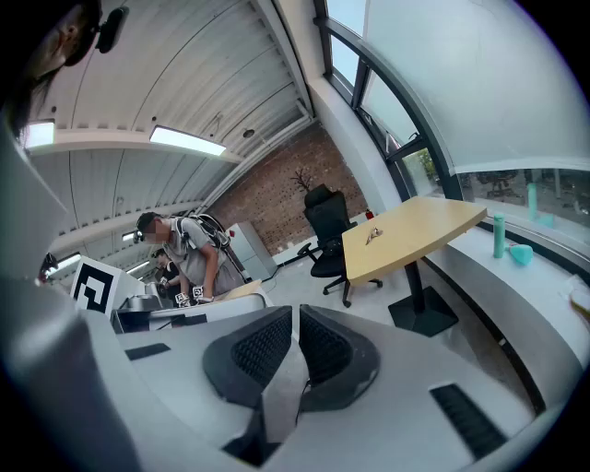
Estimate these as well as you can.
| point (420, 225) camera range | 1.6 feet. |
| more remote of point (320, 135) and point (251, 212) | Point (251, 212). |
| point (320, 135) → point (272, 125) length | 3.4 feet. |
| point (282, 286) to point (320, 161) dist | 8.8 feet. |
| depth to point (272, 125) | 8.2 feet. |
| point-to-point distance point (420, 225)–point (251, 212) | 11.4 feet. |
